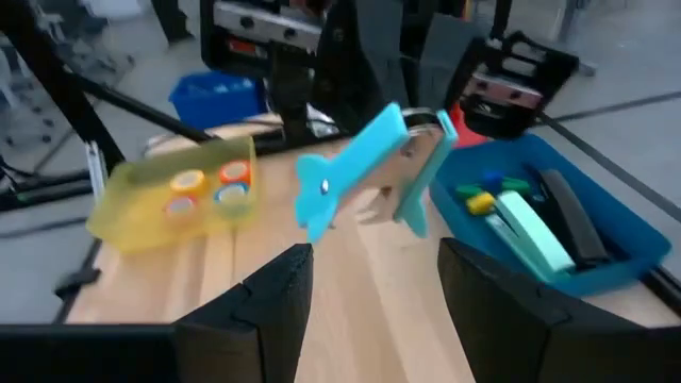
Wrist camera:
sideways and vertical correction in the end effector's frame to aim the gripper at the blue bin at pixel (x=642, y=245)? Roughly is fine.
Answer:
13 in to the right, then 5 in down
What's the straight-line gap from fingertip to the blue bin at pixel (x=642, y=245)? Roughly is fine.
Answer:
17 in
